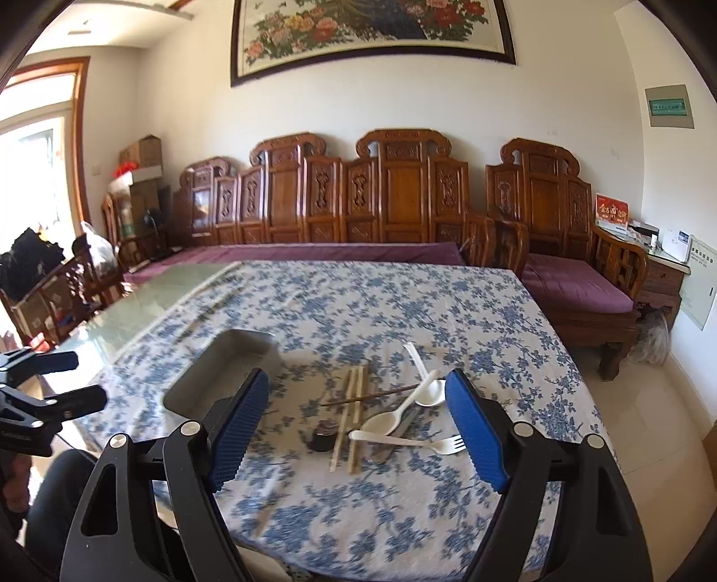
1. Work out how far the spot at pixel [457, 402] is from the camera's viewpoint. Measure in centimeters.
Maybe 9.5 centimeters.
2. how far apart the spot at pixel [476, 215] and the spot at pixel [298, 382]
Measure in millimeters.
1029 millimeters or so.
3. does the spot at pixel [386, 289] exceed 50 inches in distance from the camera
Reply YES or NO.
NO
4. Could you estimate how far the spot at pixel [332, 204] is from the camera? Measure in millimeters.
Somewhere near 1494 millimeters.
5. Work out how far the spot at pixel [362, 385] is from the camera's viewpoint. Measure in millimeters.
The camera is 408 millimeters from the spot at pixel [362, 385].
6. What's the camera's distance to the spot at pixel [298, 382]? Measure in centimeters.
The spot at pixel [298, 382] sits about 42.3 centimeters away.
